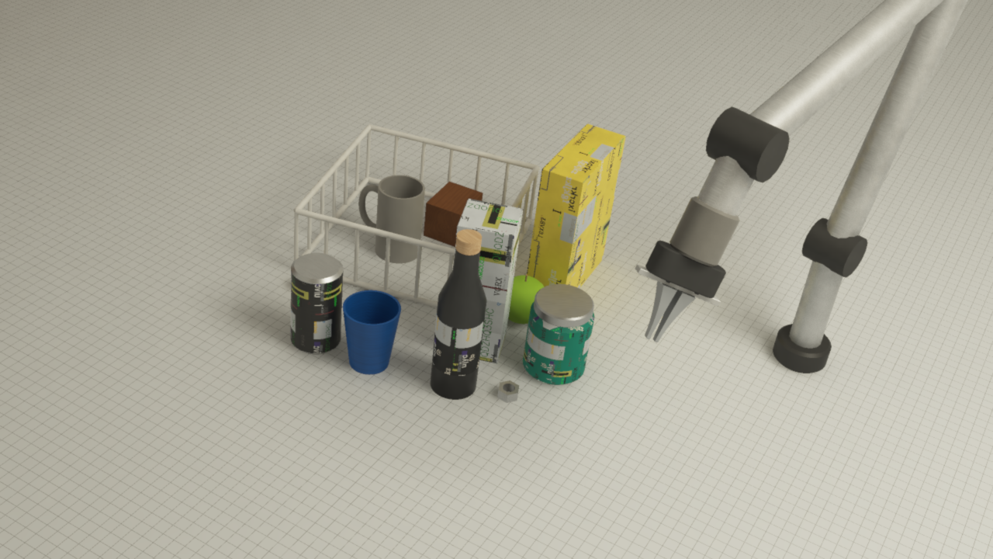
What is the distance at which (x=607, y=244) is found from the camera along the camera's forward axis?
185.2 centimetres

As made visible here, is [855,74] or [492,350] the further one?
[492,350]

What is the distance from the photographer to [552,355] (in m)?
1.532

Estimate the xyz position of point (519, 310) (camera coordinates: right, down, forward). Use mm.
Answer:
(31, 43, 1629)

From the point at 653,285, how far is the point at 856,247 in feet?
1.117

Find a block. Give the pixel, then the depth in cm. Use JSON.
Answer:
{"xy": [447, 212], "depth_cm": 177.7}

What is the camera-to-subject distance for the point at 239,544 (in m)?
1.295

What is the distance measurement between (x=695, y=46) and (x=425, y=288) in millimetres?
1073

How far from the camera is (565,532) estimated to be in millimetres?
1359

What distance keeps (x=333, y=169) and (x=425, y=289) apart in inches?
8.94

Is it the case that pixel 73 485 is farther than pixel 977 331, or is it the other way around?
pixel 977 331

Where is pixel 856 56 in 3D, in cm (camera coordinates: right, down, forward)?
(38.4, -23.8, 127.5)

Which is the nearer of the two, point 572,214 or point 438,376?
point 438,376

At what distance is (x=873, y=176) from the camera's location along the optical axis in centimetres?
150.1

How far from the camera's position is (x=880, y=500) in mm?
1454

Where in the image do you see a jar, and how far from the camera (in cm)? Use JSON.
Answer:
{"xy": [558, 334], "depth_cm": 151.1}

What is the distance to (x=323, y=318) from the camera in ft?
5.021

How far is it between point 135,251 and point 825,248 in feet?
3.134

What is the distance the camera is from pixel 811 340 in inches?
63.91
